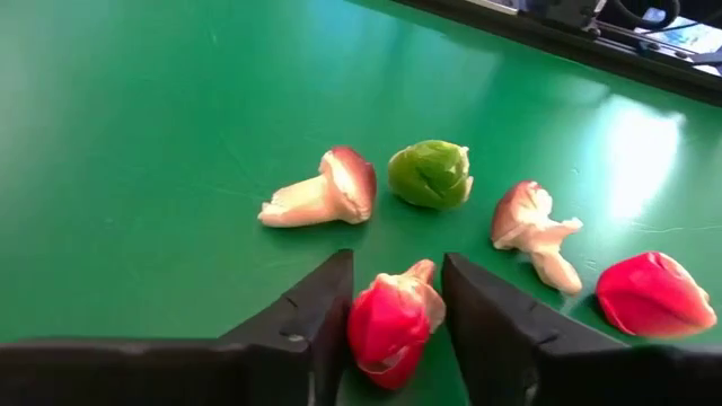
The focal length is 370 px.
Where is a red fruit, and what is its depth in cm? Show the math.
Position in the image: (650, 294)
Endpoints: (637, 256), (668, 337)
Span in pixels = √((668 - 637)² + (337 - 256)²) = 87 px
Real span ≈ 2.5 cm
Depth = focal length × real span / span in pixels = 370 × 2.5 / 87 = 10.6 cm
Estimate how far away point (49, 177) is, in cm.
11.4
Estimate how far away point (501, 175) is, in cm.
16.0
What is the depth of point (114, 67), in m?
0.159
